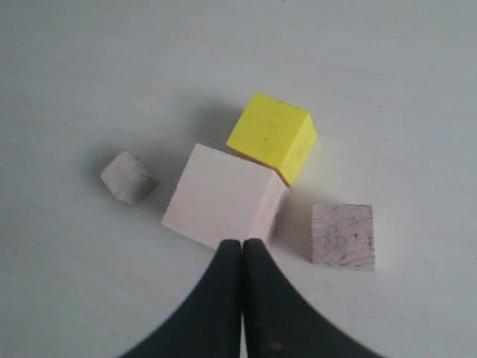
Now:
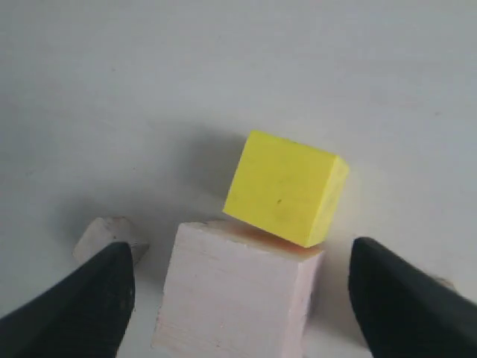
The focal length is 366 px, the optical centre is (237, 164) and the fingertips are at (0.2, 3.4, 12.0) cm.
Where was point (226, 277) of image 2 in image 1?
[223, 178]
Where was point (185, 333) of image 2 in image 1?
[189, 213]
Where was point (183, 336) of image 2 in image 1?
[187, 215]
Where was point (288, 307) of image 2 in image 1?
[261, 197]
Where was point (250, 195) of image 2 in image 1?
[247, 134]
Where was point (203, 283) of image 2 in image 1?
[206, 181]
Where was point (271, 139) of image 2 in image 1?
[267, 99]
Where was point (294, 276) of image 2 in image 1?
[268, 178]
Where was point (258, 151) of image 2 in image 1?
[256, 106]
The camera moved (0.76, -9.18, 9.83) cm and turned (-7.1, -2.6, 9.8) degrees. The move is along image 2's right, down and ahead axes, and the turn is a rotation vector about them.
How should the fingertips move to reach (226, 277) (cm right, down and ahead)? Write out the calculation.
Match in image 1: (223, 178)
Lens distortion: small
Without the rotation = (223, 178) rotated by (7.1, 2.6, -9.8) degrees = (238, 134)
Disparity in y = 134 - 277 = -143 px
Pixels from centre = 134 - 164 = -30 px
Depth = (focal length * move down - pixels from centre * move ahead) / disparity = (366 * (-9.18) - (-30) * 9.83) / (-143) = (-3359.88 - (-294.9)) / (-143) = -3064.98 / (-143) = 21.4 cm
Right of the camera = (x - centre x) * depth / focal length = (226 - 237) * 21.4 / 366 = -0.6 cm
Down from the camera = (y - centre y) * depth / focal length = (277 - 164) * 21.4 / 366 = 6.6 cm
Offset = (right, down, depth) - fingertips = (-0.6, 6.6, 21.4) - (0.2, 3.4, 12.0) = (-0.8, 3.2, 9.4) cm
Between the fingers? no
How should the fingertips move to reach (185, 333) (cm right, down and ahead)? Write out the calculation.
Match in image 1: (189, 213)
Lens distortion: small
Without the rotation = (189, 213) rotated by (7.1, 2.6, -9.8) degrees = (211, 173)
Disparity in y = 173 - 333 = -160 px
Pixels from centre = 173 - 164 = 9 px
Depth = (focal length * move down - pixels from centre * move ahead) / disparity = (366 * (-9.18) - 9 * 9.83) / (-160) = (-3359.88 - 88.47) / (-160) = -3448.35 / (-160) = 21.6 cm
Right of the camera: about -3.0 cm
Down from the camera: about 9.8 cm
Offset = (right, down, depth) - fingertips = (-3.0, 9.8, 21.6) - (0.2, 3.4, 12.0) = (-3.2, 6.4, 9.6) cm
Between the fingers? no
